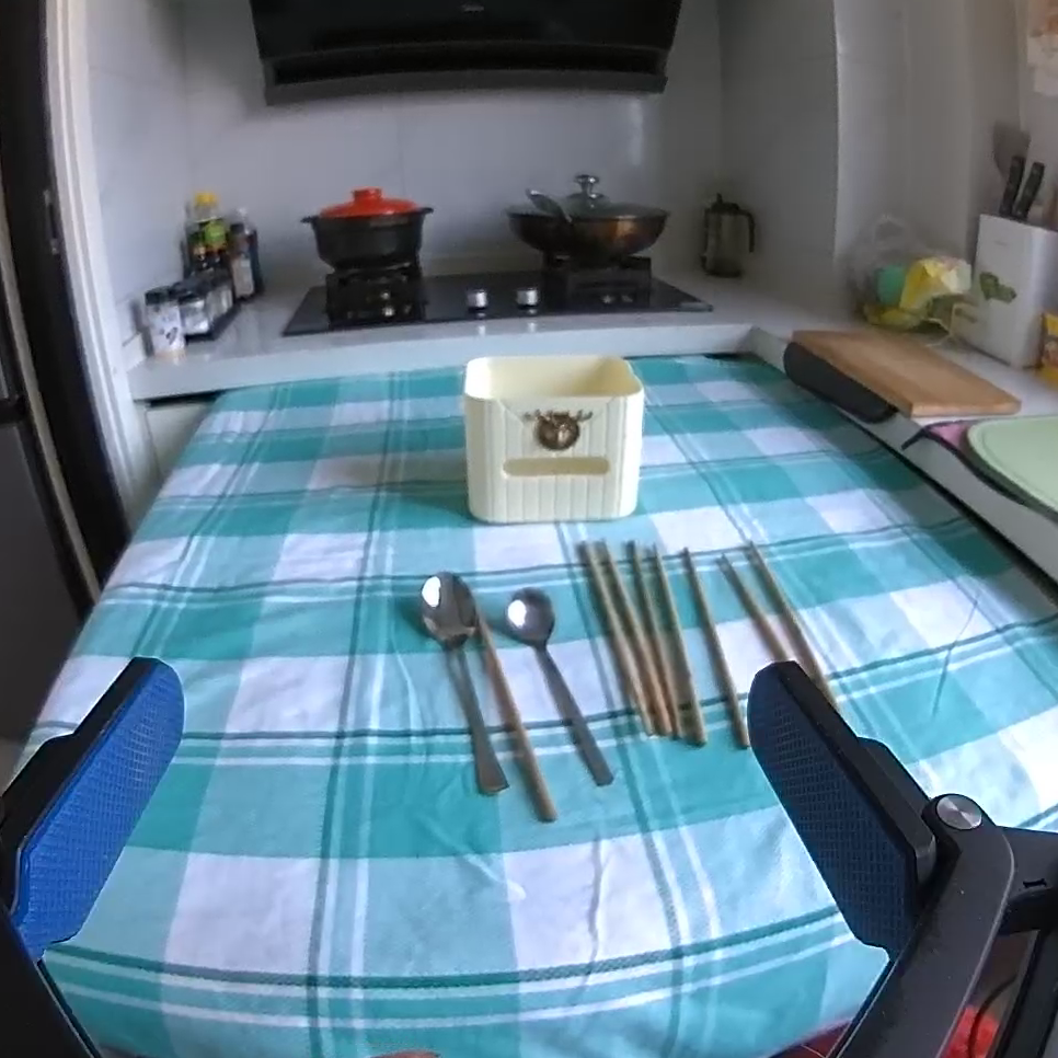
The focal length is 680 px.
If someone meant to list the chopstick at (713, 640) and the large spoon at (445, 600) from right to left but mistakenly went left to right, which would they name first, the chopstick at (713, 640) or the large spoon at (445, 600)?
the large spoon
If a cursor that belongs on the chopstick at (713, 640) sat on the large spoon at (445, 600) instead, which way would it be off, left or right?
left
